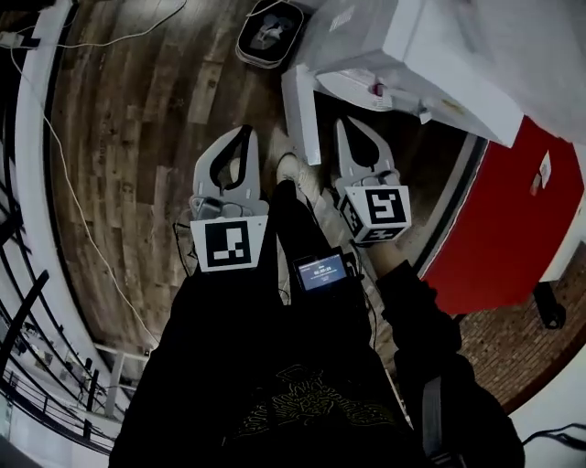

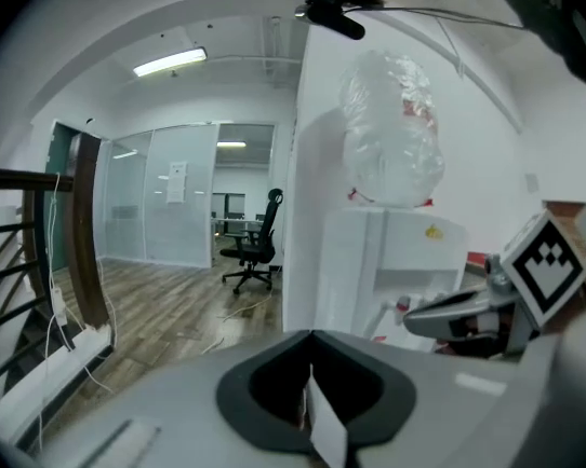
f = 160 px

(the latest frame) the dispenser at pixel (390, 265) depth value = 0.226m
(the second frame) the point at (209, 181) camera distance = 2.206m
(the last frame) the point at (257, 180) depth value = 3.555m
